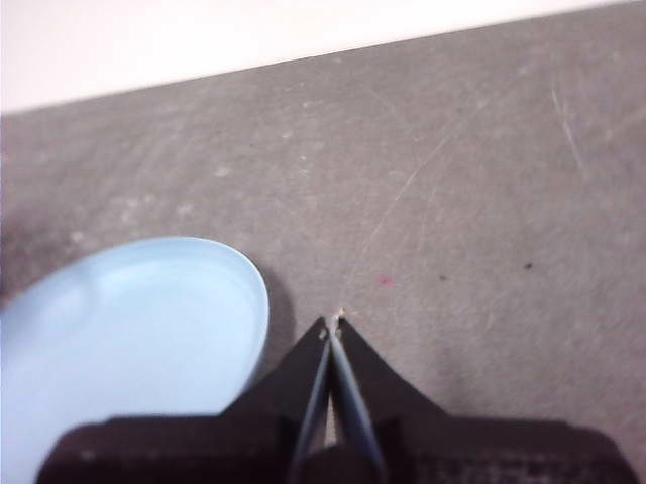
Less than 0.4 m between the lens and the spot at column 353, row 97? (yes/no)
No.
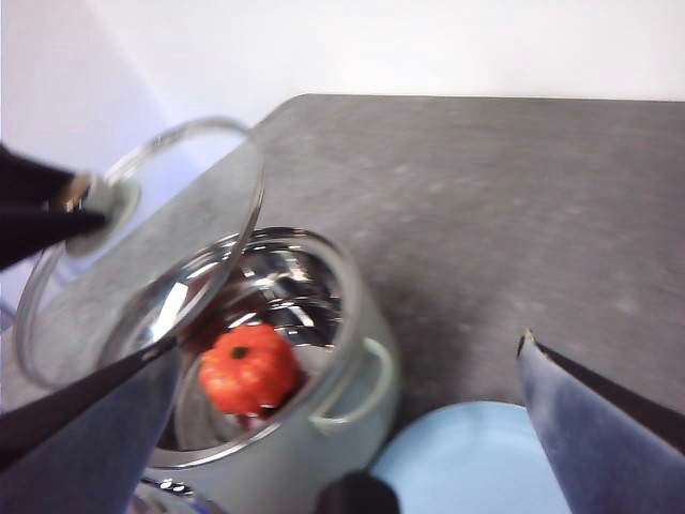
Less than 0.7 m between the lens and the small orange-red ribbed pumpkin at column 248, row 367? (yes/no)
Yes.
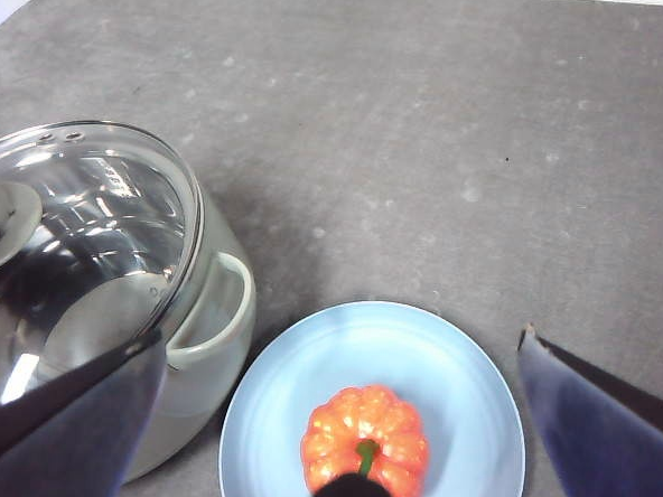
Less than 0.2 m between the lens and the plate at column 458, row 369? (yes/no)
No.
